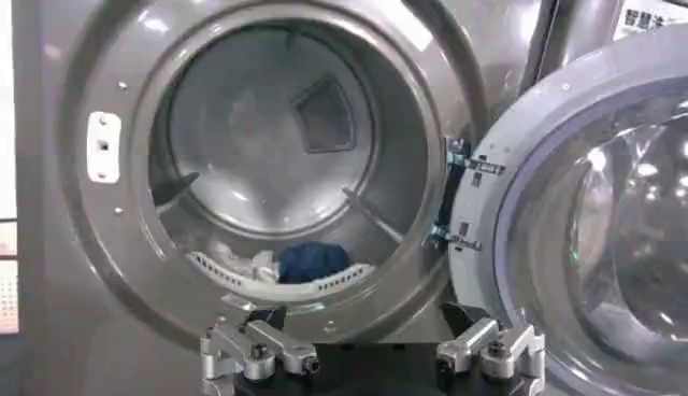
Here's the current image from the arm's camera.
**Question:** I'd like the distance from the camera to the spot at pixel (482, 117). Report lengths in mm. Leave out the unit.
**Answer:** 279

